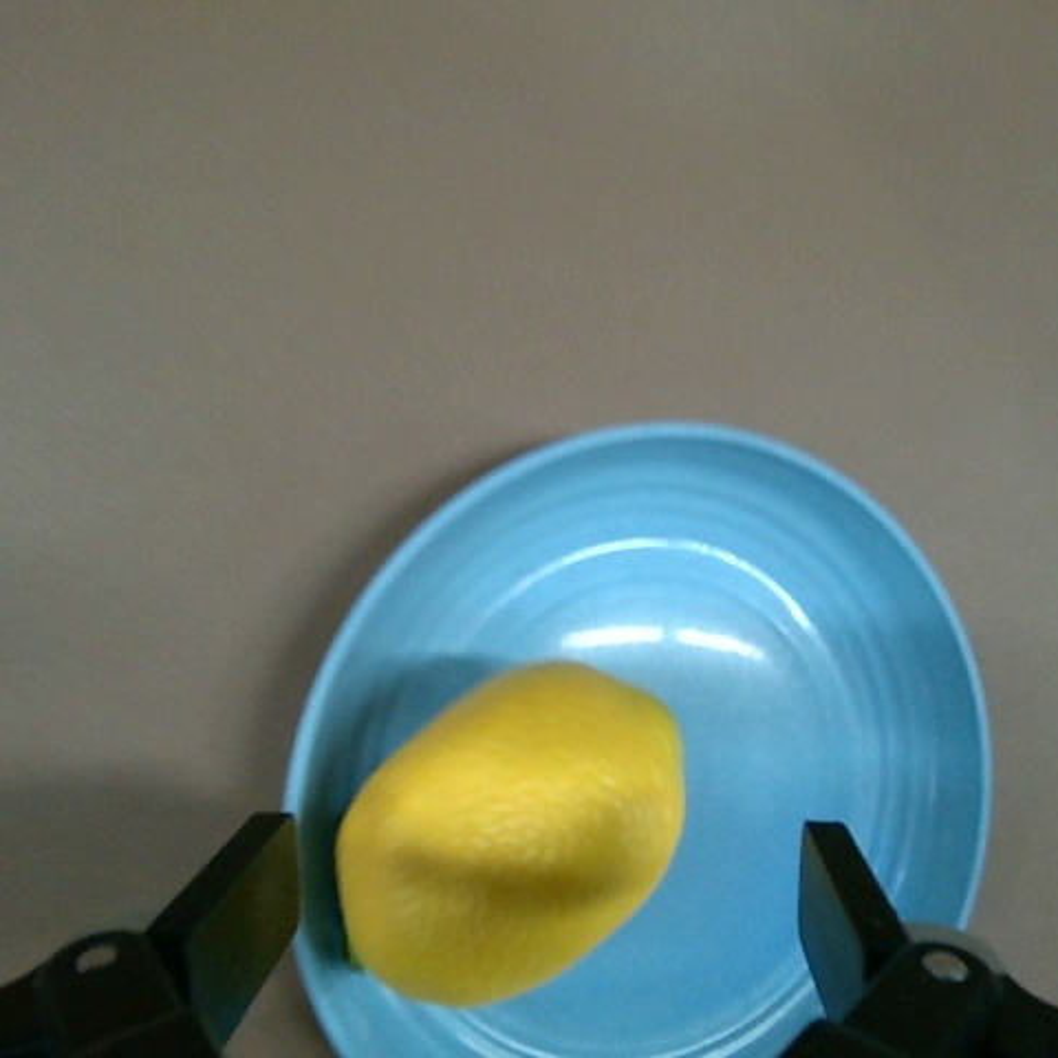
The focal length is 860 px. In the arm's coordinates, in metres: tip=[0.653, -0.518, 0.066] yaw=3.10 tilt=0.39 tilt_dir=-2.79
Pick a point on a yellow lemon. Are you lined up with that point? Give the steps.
Yellow lemon: pixel (514, 829)
Where the gripper would land: (544, 855)
Error right in the image ≈ -0.005 m
Error up in the image ≈ 0.006 m
Image right, in the arm's axes = (cos(yaw), sin(yaw)) = (cos(3.10), sin(3.10)) = (-0.999, 0.042)
Image up, in the arm's axes = (-sin(yaw), cos(yaw)) = (-0.042, -0.999)
Move = error right × image right + error up × image up = -0.005 × (-0.999, 0.042) + 0.006 × (-0.042, -0.999) = (0.005, -0.006) m
New position = tip + move = (0.653, -0.518) + (0.005, -0.006) = (0.658, -0.524) m
Distance to move = √(0.005² + (-0.006)²) = 0.008 m
Lined up (within 0.02 m)? 0.008 < 0.02, so yes
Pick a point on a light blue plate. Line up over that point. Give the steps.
Light blue plate: pixel (865, 664)
Where the gripper would land: (544, 855)
Error right in the image ≈ 0.115 m
Error up in the image ≈ 0.028 m
Image right, in the arm's axes = (cos(yaw), sin(yaw)) = (cos(3.10), sin(3.10)) = (-0.999, 0.042)
Image up, in the arm's axes = (-sin(yaw), cos(yaw)) = (-0.042, -0.999)
Move = error right × image right + error up × image up = 0.115 × (-0.999, 0.042) + 0.028 × (-0.042, -0.999) = (-0.116, -0.023) m
New position = tip + move = (0.653, -0.518) + (-0.116, -0.023) = (0.537, -0.541) m
Distance to move = √((-0.116)² + (-0.023)²) = 0.118 m
Lined up already (within 0.02 m)? 0.118 ≥ 0.02, so no
